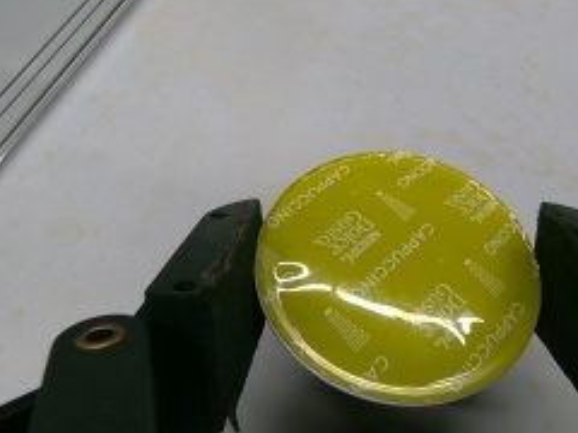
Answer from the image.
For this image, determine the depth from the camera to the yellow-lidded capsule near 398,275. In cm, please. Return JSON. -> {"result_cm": 8.5}
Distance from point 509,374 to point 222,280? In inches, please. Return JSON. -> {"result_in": 3.2}
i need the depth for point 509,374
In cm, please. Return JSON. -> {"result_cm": 12.0}
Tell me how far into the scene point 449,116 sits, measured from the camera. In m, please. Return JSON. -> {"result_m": 0.167}
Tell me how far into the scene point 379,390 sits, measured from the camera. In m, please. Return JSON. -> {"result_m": 0.076}
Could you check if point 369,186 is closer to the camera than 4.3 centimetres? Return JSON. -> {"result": false}
